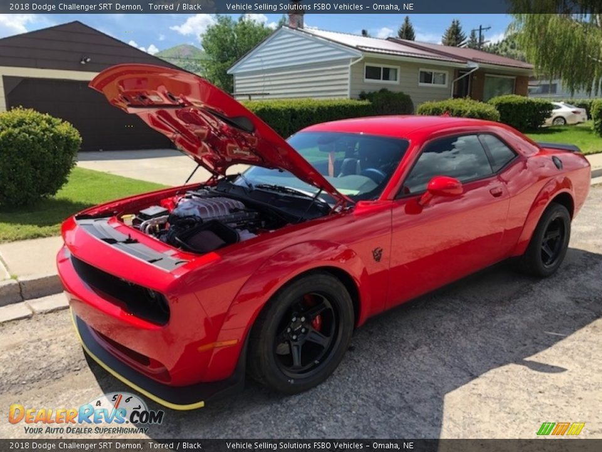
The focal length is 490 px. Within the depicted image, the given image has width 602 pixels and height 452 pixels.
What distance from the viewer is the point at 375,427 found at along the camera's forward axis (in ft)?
8.63

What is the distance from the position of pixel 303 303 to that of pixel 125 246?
1.08 m

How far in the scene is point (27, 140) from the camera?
6.33 metres

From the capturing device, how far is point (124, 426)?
2.66m

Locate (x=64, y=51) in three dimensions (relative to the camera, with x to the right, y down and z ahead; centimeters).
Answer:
(-792, -586, 1638)

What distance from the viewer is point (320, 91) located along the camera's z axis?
65.7ft

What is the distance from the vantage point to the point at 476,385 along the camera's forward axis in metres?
3.01

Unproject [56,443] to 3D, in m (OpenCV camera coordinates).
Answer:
(-1.28, 1.14, 2.56)

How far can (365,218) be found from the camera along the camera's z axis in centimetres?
306

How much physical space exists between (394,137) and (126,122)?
51.4 ft

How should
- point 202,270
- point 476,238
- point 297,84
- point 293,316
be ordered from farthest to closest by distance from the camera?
1. point 297,84
2. point 476,238
3. point 293,316
4. point 202,270

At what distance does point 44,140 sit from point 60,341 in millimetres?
3845

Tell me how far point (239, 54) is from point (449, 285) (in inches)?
2143

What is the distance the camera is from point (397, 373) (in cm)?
314

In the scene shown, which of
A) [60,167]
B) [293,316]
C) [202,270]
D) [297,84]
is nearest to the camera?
[202,270]

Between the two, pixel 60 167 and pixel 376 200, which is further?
pixel 60 167

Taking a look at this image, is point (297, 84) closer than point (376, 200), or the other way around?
point (376, 200)

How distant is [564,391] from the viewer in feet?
9.74

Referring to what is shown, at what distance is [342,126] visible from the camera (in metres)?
4.09

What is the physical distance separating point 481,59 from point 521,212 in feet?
73.0

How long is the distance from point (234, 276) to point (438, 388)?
1476 millimetres

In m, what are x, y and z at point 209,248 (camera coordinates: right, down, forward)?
(-0.52, 0.13, 2.81)

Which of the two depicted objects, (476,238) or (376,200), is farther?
(476,238)
